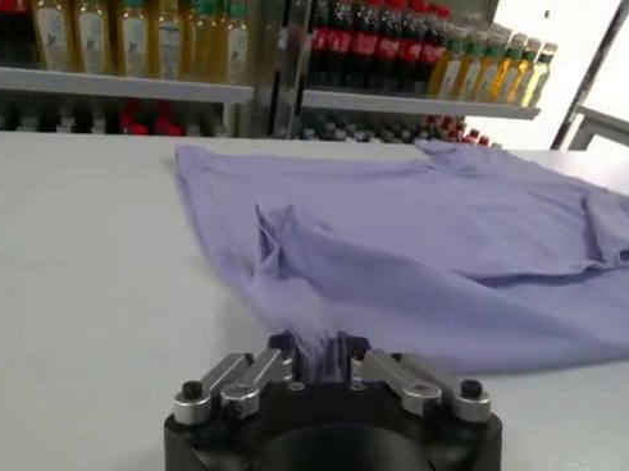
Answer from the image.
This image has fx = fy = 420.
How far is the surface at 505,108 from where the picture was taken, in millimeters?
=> 1316
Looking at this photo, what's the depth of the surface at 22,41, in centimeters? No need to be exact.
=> 77
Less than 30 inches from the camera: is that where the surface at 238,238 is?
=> Yes.
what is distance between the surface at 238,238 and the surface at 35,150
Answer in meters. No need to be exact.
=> 0.21
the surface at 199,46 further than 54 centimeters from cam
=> Yes.
